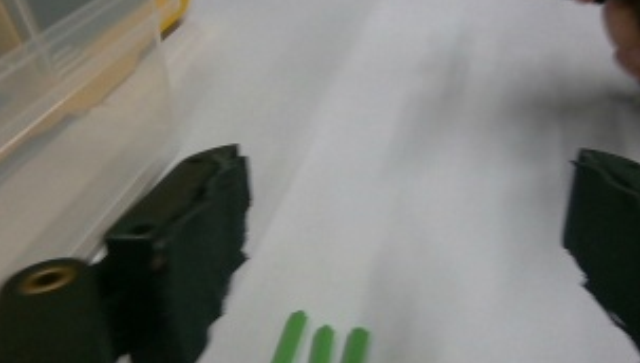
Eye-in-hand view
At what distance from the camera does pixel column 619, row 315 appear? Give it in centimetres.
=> 7.7cm.
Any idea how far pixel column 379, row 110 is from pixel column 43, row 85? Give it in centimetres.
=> 18.7cm.
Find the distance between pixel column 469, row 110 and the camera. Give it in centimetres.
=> 28.4cm.
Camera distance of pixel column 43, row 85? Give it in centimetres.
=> 13.6cm.
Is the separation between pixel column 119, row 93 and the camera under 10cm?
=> No.
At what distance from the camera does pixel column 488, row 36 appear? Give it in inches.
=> 13.6in.
